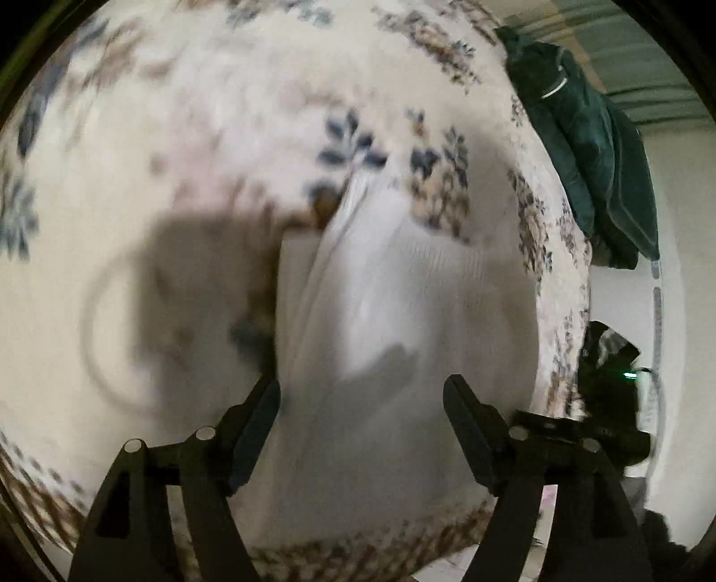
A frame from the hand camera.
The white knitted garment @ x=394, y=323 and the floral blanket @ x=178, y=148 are 19 centimeters apart.
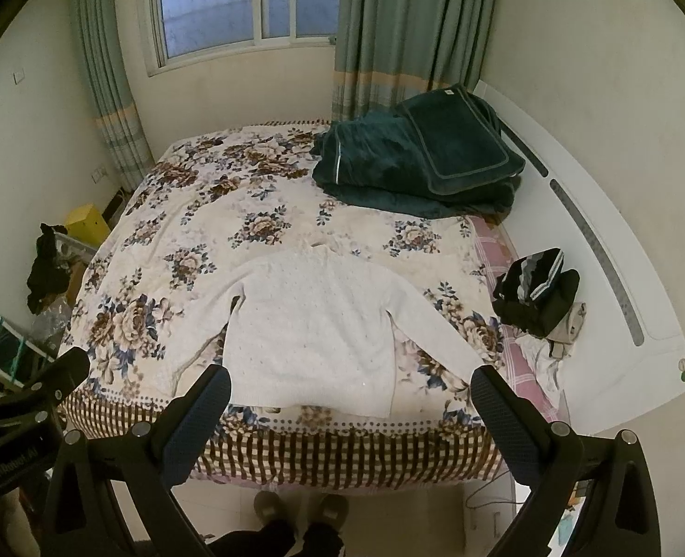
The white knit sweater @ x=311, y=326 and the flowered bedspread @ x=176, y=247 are 62 centimeters apart.
